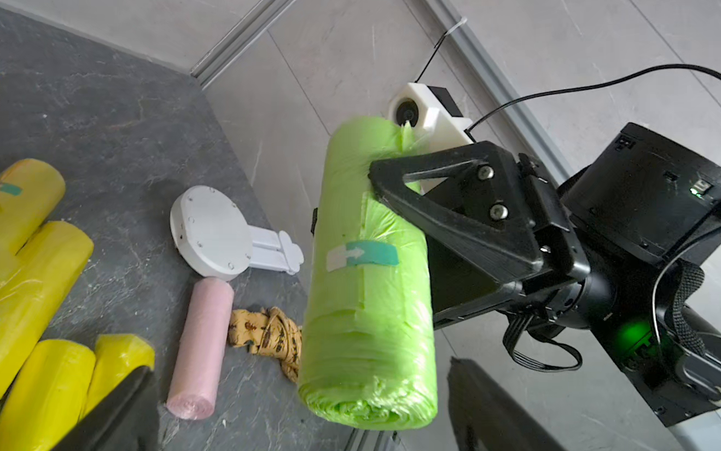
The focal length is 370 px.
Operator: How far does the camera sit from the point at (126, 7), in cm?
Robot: about 51.9 centimeters
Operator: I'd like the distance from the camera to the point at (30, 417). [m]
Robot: about 0.230 meters
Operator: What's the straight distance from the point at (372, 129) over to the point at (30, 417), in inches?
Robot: about 11.2 inches
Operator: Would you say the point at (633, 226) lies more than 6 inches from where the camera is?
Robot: yes
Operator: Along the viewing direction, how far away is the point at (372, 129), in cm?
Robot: about 16.8 centimeters
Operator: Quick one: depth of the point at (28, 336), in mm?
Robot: about 244 millimeters
